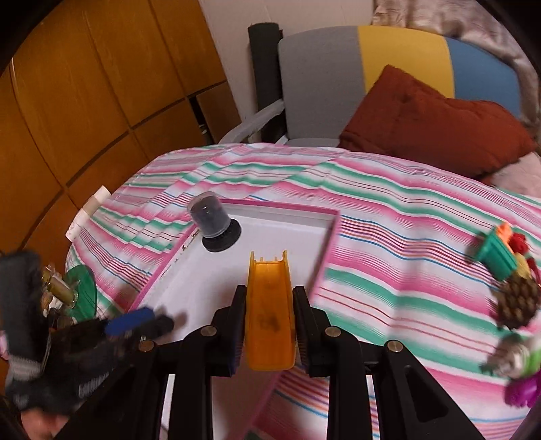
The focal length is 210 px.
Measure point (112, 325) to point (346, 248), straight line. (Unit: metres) 0.255 m
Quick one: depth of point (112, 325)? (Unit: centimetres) 14.1 cm
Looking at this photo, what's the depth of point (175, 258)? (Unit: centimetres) 25.8 cm
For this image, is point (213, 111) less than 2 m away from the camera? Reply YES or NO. YES
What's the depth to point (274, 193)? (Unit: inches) 12.0 in
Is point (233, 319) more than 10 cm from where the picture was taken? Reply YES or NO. NO
